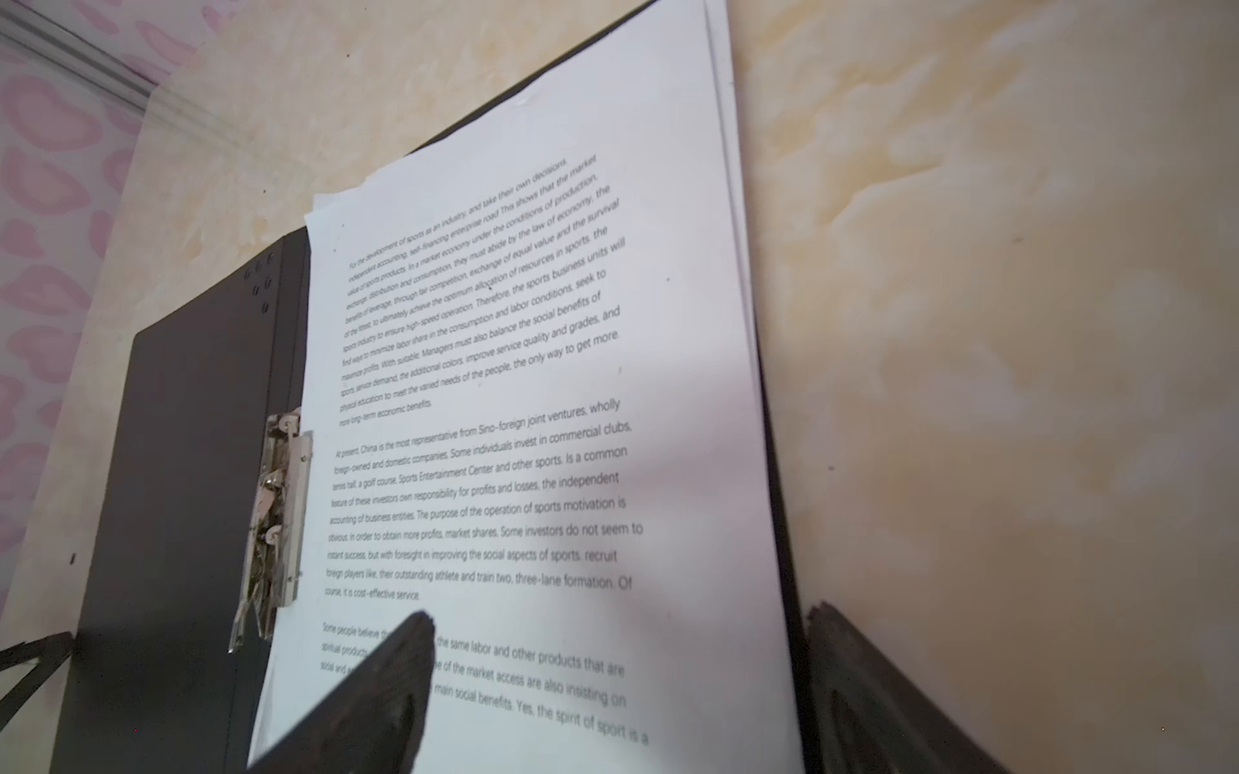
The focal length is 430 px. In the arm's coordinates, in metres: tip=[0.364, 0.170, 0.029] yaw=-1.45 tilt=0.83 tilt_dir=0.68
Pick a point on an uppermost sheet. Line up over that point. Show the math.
Uppermost sheet: pixel (539, 495)
Spot straight below the gripper: (654, 610)
Error right in the picture ≈ -0.039 m
Error up in the picture ≈ 0.028 m
Picture right, in the arm's axes = (cos(yaw), sin(yaw)) = (cos(-1.45), sin(-1.45)) = (0.121, -0.993)
Picture up, in the arm's axes = (-sin(yaw), cos(yaw)) = (0.993, 0.121)
Move = error right × picture right + error up × picture up = -0.039 × (0.121, -0.993) + 0.028 × (0.993, 0.121) = (0.023, 0.042) m
Goal = tip + move = (0.364, 0.170) + (0.023, 0.042) = (0.387, 0.212) m
Distance to move = √(0.023² + 0.042²) = 0.048 m
Already lined up (within 0.02 m)? 0.048 ≥ 0.02, so no
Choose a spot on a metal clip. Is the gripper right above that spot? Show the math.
Metal clip: pixel (277, 520)
Spot straight below the gripper: (654, 610)
Error right in the picture ≈ -0.187 m
Error up in the picture ≈ 0.017 m
Picture right, in the arm's axes = (cos(yaw), sin(yaw)) = (cos(-1.45), sin(-1.45)) = (0.121, -0.993)
Picture up, in the arm's axes = (-sin(yaw), cos(yaw)) = (0.993, 0.121)
Move = error right × picture right + error up × picture up = -0.187 × (0.121, -0.993) + 0.017 × (0.993, 0.121) = (-0.006, 0.188) m
Goal = tip + move = (0.364, 0.170) + (-0.006, 0.188) = (0.358, 0.358) m
Distance to move = √((-0.006)² + 0.188²) = 0.188 m
Lined up (within 0.02 m)? 0.188 ≥ 0.02, so no
